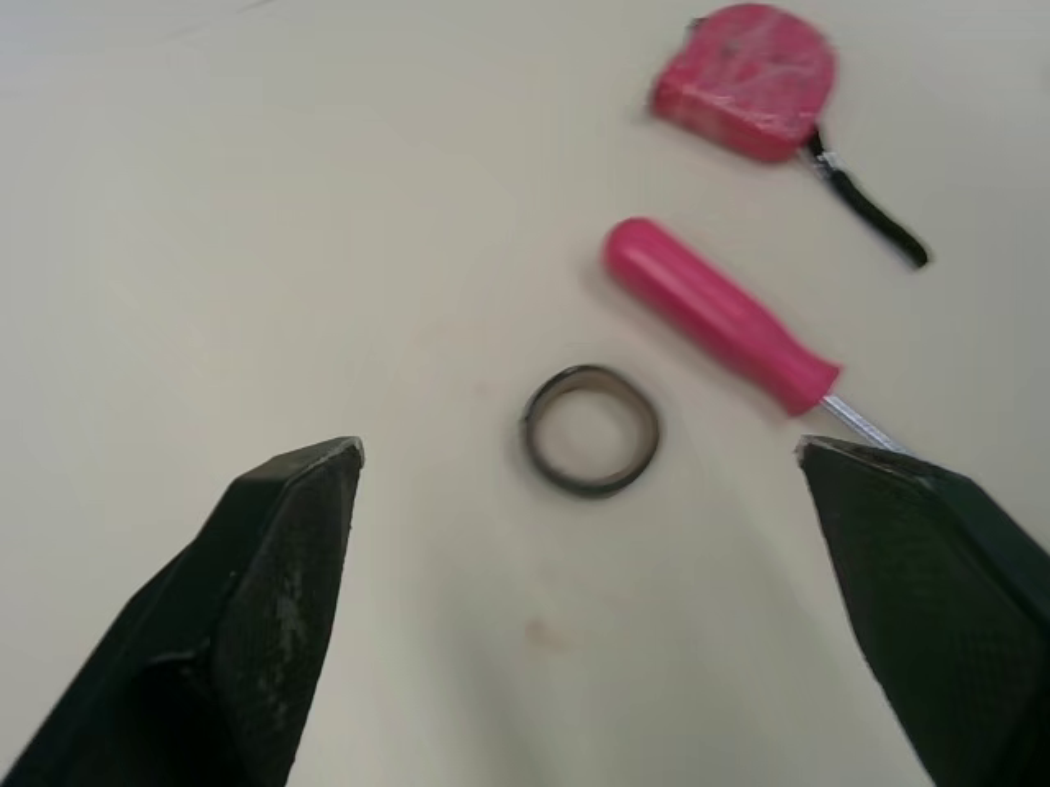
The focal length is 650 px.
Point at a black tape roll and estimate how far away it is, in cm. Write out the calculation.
Pixel: (578, 377)
Edge pixels: (543, 384), (636, 477)
Apparent size = sqrt((636 - 543)^2 + (477 - 384)^2) = 132 px
Physical size: about 4.1 cm
Distance = focal length * physical size / apparent size = 650 * 4.1 / 132 = 20.2 cm
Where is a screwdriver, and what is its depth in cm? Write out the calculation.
Pixel: (661, 271)
Edge pixels: (737, 371), (777, 320)
Apparent size = sqrt((777 - 737)^2 + (371 - 320)^2) = 65 px
Physical size: about 2.0 cm
Distance = focal length * physical size / apparent size = 650 * 2.0 / 65 = 20.0 cm
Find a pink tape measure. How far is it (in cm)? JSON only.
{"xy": [748, 82], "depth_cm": 23.5}
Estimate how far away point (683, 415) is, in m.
0.213
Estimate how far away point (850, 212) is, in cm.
24.1
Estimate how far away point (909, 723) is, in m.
0.073
